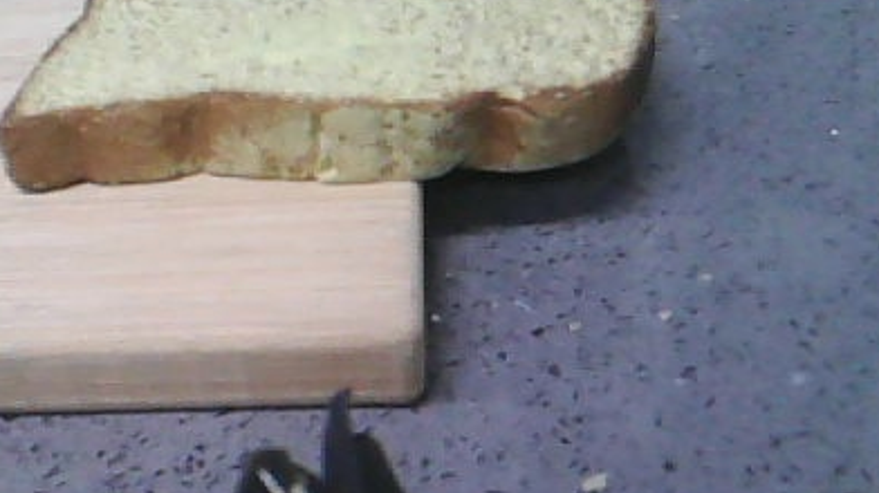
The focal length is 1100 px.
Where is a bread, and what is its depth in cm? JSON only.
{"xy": [335, 50], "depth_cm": 25.6}
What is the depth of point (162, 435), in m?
0.202
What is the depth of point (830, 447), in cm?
18.5
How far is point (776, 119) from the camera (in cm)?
27.4
